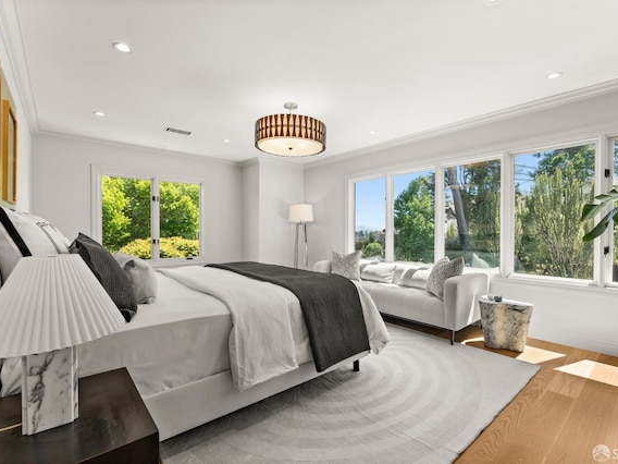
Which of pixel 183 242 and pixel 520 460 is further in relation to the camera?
pixel 183 242

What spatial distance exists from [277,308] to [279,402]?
701 millimetres

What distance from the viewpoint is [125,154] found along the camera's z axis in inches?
201

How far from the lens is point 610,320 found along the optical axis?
292cm

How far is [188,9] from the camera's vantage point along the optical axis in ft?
6.58

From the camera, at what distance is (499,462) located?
1596 mm

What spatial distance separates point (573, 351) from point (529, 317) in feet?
1.92

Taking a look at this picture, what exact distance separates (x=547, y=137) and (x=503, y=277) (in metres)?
1.62

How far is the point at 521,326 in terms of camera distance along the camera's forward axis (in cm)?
300

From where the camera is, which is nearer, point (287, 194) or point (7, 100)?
point (7, 100)

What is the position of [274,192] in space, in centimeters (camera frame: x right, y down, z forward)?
(-64, -75, 595)

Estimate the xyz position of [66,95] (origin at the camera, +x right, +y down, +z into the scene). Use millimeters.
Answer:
(-2460, -1389, 3277)

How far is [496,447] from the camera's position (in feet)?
5.60

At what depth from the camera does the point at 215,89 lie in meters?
3.11

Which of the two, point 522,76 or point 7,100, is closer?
point 7,100

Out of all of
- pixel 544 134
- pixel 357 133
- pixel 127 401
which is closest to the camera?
pixel 127 401

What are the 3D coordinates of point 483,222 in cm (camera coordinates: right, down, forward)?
(223, -12, 396)

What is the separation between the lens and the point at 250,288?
2.23 m

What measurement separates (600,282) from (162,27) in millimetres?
4387

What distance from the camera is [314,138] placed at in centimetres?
291

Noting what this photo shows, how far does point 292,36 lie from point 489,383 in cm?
298

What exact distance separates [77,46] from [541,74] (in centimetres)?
381

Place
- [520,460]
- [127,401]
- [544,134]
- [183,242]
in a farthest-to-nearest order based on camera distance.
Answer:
[183,242] → [544,134] → [520,460] → [127,401]
